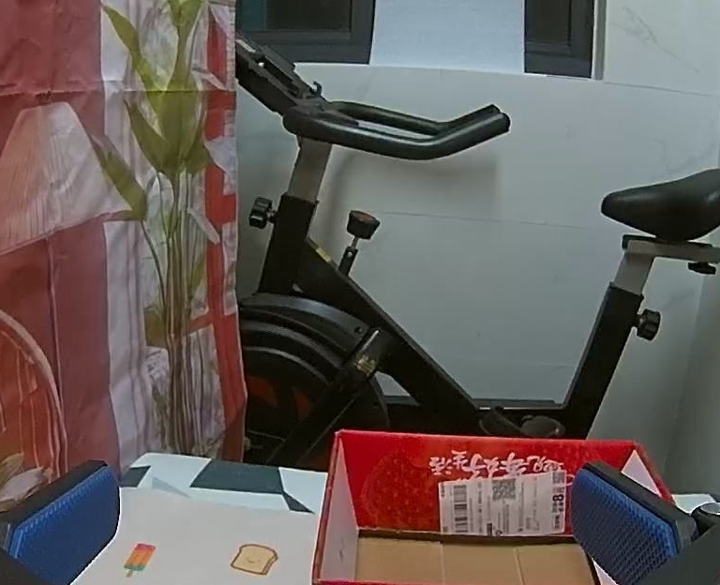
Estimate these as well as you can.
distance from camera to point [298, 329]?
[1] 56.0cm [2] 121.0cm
[2]
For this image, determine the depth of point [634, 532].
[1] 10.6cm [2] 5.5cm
[1]
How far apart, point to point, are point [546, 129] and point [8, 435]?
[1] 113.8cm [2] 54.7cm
[1]
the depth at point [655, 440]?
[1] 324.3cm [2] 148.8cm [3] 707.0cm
[2]
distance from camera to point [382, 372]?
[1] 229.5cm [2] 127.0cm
[2]
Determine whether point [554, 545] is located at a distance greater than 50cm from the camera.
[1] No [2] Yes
[2]
